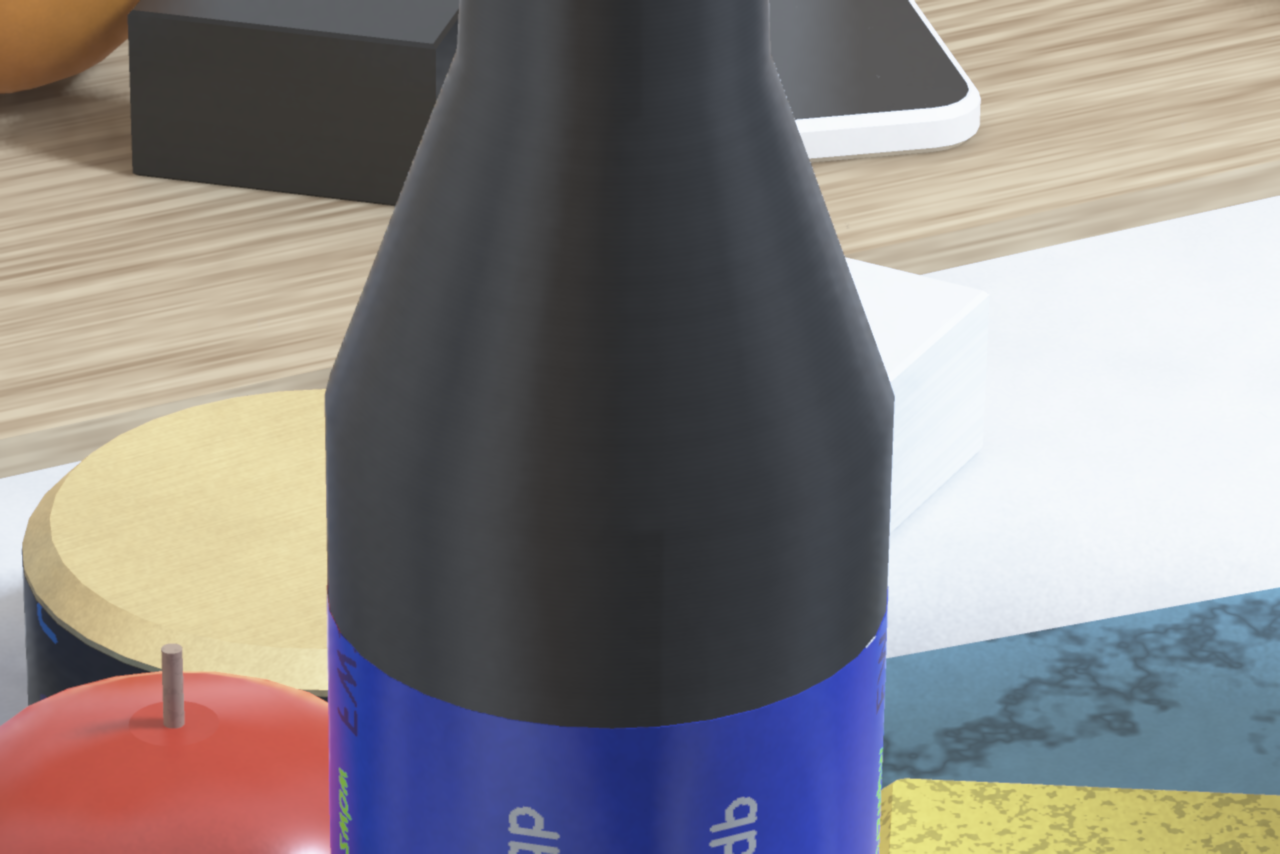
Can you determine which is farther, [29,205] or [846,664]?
[29,205]

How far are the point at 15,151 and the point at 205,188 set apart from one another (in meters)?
0.04

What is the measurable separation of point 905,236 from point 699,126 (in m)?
0.38

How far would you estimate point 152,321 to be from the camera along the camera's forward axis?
0.90 m

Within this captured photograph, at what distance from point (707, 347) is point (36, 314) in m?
0.36

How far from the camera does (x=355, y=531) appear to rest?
0.58 m

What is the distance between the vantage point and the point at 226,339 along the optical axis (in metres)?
0.90

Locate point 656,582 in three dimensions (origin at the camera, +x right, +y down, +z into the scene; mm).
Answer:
(2, 16, 568)

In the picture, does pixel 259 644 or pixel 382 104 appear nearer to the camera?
pixel 259 644

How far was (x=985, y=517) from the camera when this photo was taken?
863mm

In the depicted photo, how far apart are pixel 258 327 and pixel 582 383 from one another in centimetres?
34.4

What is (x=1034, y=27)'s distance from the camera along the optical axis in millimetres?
1015

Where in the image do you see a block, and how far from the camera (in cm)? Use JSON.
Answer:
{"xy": [287, 92], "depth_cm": 93.9}

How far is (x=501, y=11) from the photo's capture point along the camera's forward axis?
56.0 centimetres

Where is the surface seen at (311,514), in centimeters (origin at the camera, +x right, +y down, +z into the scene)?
(-4.6, 1.2, 78.5)

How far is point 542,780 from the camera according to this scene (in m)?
0.58

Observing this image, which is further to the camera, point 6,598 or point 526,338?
point 6,598

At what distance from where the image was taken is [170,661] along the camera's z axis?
66.1cm
